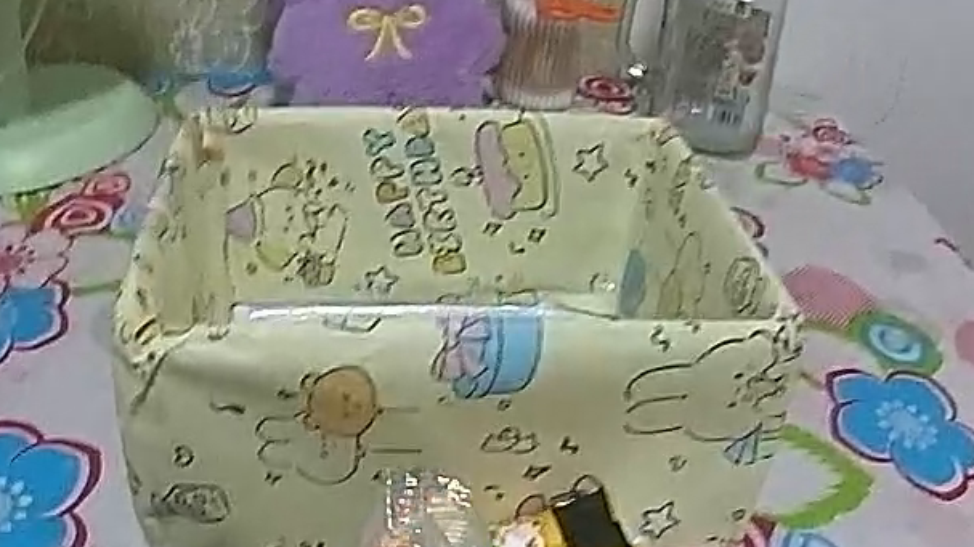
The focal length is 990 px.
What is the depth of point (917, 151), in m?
0.743
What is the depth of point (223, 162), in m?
0.375
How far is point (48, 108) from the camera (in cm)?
57.0
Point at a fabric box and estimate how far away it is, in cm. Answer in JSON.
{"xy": [392, 318], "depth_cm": 25.8}
